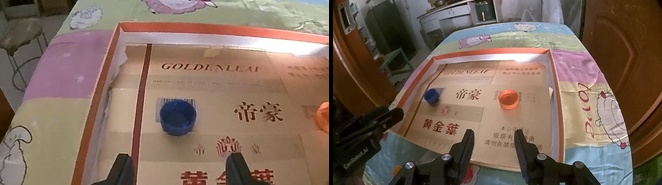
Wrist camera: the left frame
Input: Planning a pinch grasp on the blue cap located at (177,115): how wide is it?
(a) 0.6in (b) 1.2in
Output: b
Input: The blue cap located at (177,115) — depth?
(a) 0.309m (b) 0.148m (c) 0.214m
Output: c
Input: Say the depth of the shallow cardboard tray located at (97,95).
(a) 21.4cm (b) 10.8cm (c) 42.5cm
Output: a
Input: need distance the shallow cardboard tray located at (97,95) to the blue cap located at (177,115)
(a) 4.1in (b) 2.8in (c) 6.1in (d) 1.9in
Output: b
